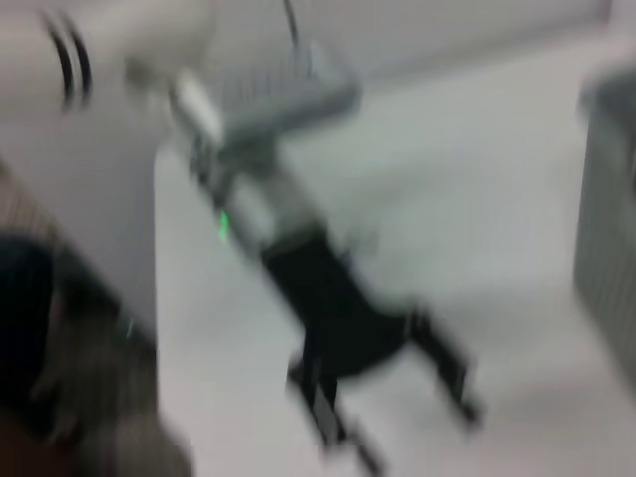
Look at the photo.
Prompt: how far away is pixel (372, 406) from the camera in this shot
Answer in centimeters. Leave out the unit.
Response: 45.6

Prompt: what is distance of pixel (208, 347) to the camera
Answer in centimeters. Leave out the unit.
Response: 52.7

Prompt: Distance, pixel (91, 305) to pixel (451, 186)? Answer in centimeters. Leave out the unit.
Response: 129.6

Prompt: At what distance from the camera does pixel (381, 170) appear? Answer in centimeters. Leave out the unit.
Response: 64.9

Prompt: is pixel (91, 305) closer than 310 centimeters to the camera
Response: yes

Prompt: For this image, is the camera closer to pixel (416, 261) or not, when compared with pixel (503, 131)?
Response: yes

